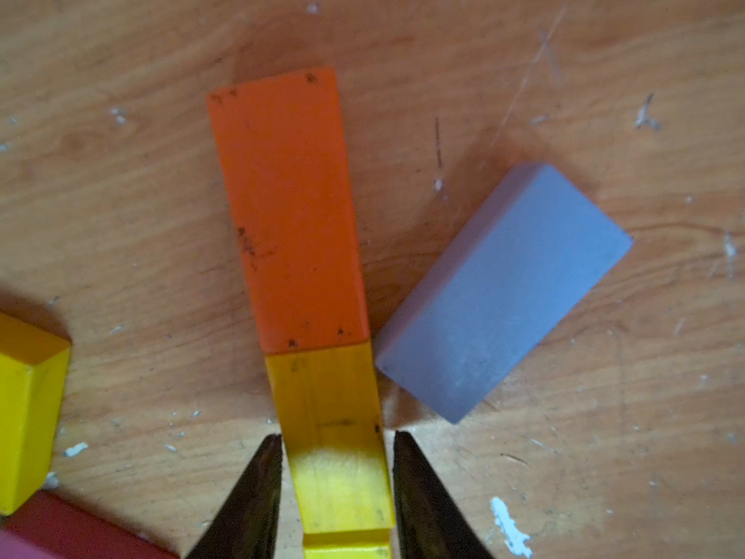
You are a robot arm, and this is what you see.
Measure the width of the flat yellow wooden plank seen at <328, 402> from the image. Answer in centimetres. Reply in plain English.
The span of the flat yellow wooden plank seen at <328, 402> from edge to edge is 2.8 centimetres.
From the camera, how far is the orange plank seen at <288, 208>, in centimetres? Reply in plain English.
The camera is separated from the orange plank seen at <288, 208> by 7.4 centimetres.
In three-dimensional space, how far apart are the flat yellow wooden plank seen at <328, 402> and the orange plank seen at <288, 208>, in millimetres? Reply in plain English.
The distance from the flat yellow wooden plank seen at <328, 402> to the orange plank seen at <288, 208> is 50 millimetres.
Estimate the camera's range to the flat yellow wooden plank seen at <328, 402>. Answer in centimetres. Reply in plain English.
The z-distance from the camera to the flat yellow wooden plank seen at <328, 402> is 8.6 centimetres.
